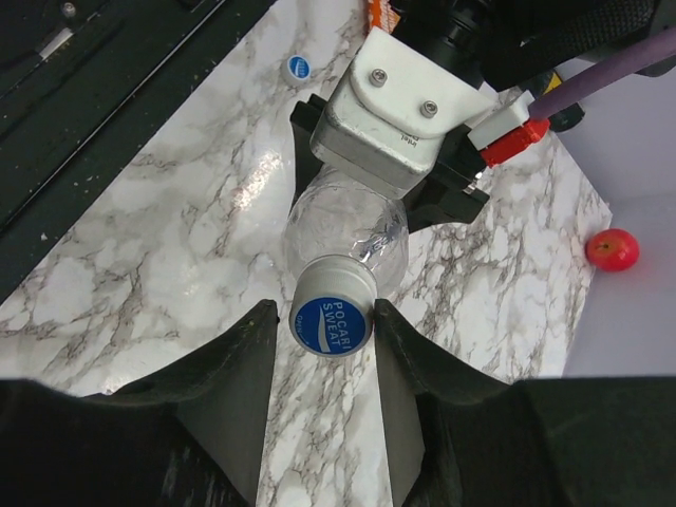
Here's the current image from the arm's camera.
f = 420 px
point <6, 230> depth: 331 millimetres
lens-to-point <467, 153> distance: 142 millimetres
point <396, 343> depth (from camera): 101 millimetres
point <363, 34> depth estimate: 528 millimetres
